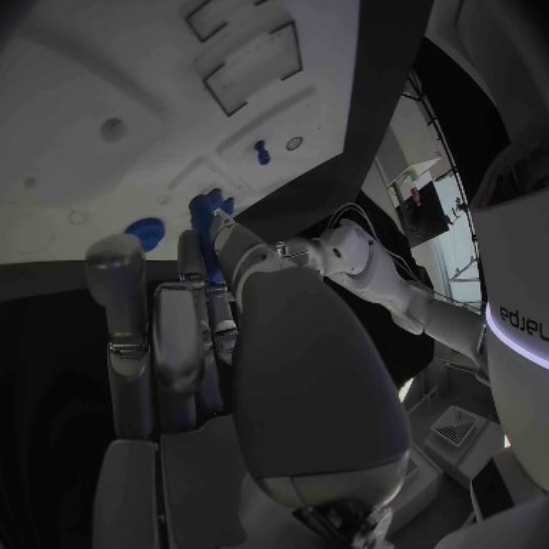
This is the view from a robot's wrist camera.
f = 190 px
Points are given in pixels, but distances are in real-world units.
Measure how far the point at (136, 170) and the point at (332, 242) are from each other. ~362 millimeters
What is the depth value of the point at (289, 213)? ~496 millimeters
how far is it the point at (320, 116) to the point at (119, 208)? ~244 millimeters
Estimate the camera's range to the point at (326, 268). ~427 millimeters
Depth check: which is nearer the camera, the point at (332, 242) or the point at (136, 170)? the point at (136, 170)
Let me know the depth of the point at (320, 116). ~199 millimeters
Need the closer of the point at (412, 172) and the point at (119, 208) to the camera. the point at (119, 208)
